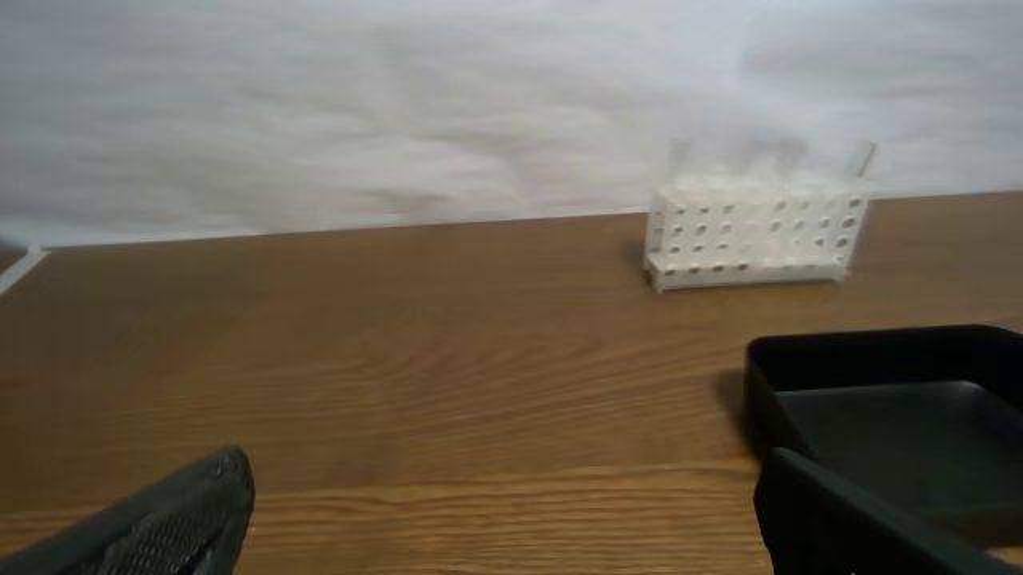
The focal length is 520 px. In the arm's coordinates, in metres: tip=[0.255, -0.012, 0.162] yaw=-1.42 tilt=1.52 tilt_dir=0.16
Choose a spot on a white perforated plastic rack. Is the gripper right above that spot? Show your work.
White perforated plastic rack: at (740, 230)
Going straight down, the gripper lands: below the image
Error right in the image ≈ 0.193 m
Error up in the image ≈ 0.355 m
Image right, in the arm's axes = (cos(yaw), sin(yaw)) = (cos(-1.42), sin(-1.42)) = (0.150, -0.989)
Image up, in the arm's axes = (-sin(yaw), cos(yaw)) = (0.989, 0.150)
Move = error right × image right + error up × image up = 0.193 × (0.150, -0.989) + 0.355 × (0.989, 0.150) = (0.380, -0.138) m
Target = tip + move = (0.255, -0.012) + (0.380, -0.138) = (0.635, -0.150) m
Length of the move = √(0.380² + (-0.138)²) = 0.404 m
Lined up (within 0.02 m)? 0.404 ≥ 0.02, so no
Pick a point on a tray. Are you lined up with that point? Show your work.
Tray: at (892, 401)
Going straight down, the gripper lands: below the image
Error right in the image ≈ 0.246 m
Error up in the image ≈ 0.199 m
Image right, in the arm's axes = (cos(yaw), sin(yaw)) = (cos(-1.42), sin(-1.42)) = (0.150, -0.989)
Image up, in the arm's axes = (-sin(yaw), cos(yaw)) = (0.989, 0.150)
Move = error right × image right + error up × image up = 0.246 × (0.150, -0.989) + 0.199 × (0.989, 0.150) = (0.234, -0.213) m
Target = tip + move = (0.255, -0.012) + (0.234, -0.213) = (0.489, -0.225) m
Length of the move = √(0.234² + (-0.213)²) = 0.316 m
Lined up (within 0.02 m)? 0.316 ≥ 0.02, so no
